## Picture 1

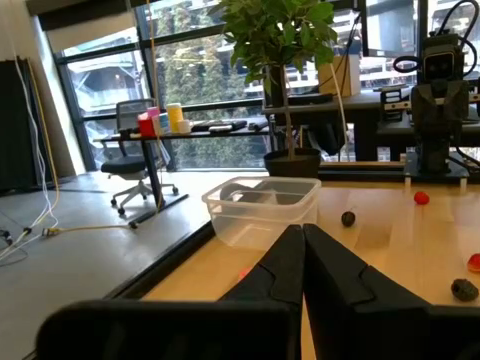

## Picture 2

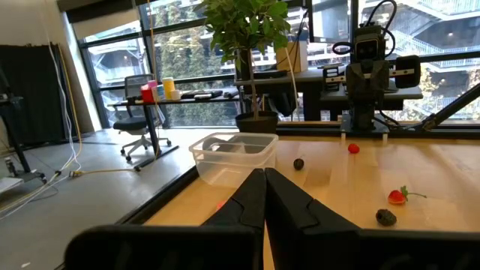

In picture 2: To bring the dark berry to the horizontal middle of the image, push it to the left.
